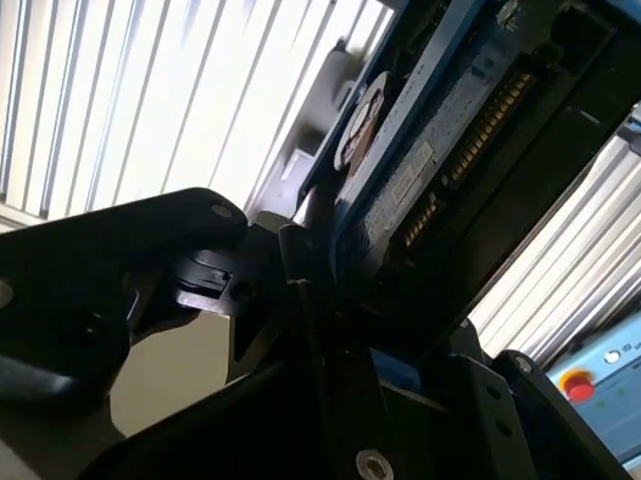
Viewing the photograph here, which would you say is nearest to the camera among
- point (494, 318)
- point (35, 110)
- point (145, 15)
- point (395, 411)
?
point (395, 411)

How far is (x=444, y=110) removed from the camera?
0.339 ft

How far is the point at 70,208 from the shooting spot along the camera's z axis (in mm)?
495

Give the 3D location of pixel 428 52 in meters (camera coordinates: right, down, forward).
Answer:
(0.026, -0.045, 0.117)

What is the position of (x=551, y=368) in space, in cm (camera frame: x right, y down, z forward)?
(26.4, 14.7, 53.3)

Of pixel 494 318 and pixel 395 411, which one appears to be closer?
pixel 395 411

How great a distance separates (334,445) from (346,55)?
38.1 centimetres

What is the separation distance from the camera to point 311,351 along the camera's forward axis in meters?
0.083

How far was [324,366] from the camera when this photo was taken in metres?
0.081

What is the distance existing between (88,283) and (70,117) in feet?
1.412

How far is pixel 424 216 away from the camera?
10.0 cm

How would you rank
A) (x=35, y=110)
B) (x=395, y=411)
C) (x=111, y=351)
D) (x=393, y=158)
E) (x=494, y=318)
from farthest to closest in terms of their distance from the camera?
(x=494, y=318)
(x=35, y=110)
(x=393, y=158)
(x=395, y=411)
(x=111, y=351)

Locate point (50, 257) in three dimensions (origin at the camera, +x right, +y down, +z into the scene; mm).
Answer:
(-43, 3, 79)

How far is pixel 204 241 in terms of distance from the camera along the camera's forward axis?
102mm

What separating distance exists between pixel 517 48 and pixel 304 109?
348 mm

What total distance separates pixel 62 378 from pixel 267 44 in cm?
38.7

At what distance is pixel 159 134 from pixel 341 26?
0.190 metres

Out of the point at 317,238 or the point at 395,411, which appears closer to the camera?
the point at 395,411

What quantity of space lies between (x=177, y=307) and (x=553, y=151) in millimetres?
83

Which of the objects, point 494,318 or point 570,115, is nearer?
point 570,115

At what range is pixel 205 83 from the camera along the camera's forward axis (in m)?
0.424

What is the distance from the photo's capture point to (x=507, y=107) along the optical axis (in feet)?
0.293

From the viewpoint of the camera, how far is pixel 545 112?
0.086 m
